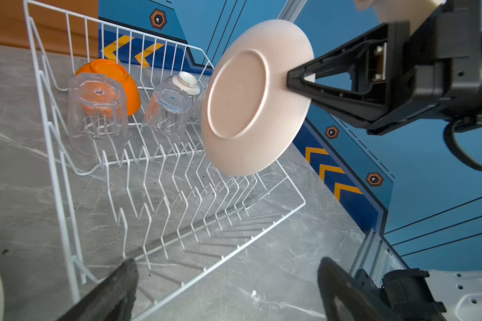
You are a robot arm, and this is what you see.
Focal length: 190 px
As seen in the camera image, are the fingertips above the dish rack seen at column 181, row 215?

no

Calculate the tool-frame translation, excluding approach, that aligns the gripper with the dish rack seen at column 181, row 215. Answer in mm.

83 millimeters left; 142 millimeters down

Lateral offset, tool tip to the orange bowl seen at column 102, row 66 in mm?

223 millimeters left

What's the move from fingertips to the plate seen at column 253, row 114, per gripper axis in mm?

28 millimeters right; 41 millimeters up; 139 millimeters forward

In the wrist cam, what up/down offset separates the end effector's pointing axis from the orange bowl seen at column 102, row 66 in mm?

83 millimeters up

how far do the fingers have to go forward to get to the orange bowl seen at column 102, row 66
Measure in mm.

312 millimeters

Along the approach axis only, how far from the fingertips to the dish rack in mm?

199 millimeters

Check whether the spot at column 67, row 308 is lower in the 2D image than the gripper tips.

yes

